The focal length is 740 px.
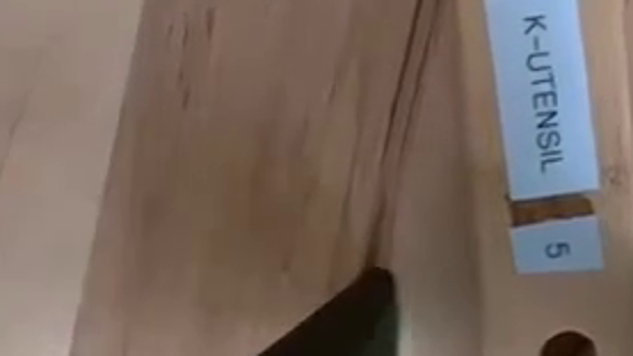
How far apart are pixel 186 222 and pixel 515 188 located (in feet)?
0.14

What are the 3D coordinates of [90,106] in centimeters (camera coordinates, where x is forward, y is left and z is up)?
(10.2, 2.8, 0.9)

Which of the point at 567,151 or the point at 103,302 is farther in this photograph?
the point at 103,302

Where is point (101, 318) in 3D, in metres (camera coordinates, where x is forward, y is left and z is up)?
(0.108, 0.028, -0.019)

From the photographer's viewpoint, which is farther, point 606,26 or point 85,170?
point 85,170

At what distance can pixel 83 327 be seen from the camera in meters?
0.11

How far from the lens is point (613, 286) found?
88mm

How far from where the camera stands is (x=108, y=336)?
0.11 meters

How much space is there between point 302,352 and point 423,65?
0.128 feet

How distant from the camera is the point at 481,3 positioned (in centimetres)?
8.4

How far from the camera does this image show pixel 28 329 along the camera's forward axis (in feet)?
0.36

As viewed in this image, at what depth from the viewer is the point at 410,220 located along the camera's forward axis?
0.321ft

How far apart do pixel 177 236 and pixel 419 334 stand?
3.5cm

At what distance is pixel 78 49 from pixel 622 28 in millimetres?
69

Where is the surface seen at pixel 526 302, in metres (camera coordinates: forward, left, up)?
(0.090, -0.026, -0.016)

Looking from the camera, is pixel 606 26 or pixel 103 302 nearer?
pixel 606 26

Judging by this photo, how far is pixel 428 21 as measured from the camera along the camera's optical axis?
3.63 inches

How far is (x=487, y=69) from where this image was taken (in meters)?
0.09

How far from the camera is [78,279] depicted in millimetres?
107

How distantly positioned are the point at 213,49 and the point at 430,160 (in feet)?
0.10
